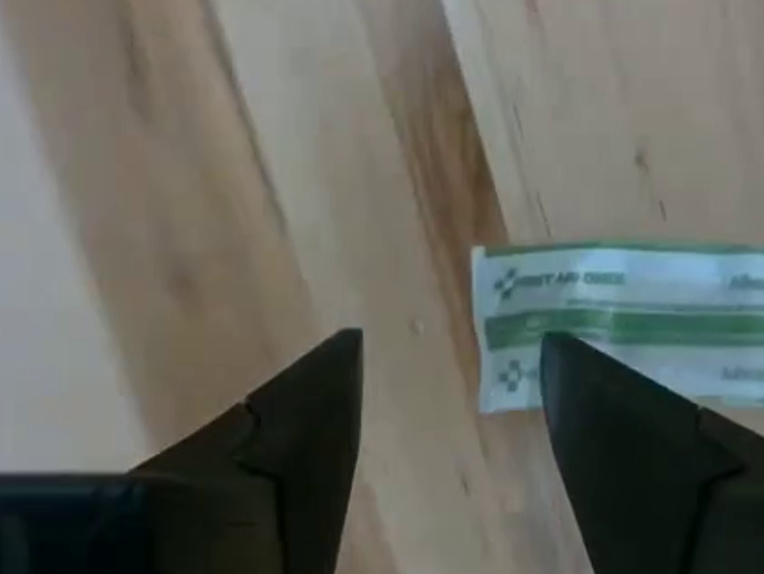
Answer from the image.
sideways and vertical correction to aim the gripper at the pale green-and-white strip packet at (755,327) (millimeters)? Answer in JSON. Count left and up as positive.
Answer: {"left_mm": -63, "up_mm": 1}
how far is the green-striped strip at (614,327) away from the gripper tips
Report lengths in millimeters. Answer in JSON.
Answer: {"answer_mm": 36}
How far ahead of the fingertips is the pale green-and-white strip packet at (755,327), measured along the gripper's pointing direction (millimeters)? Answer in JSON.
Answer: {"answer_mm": 15}
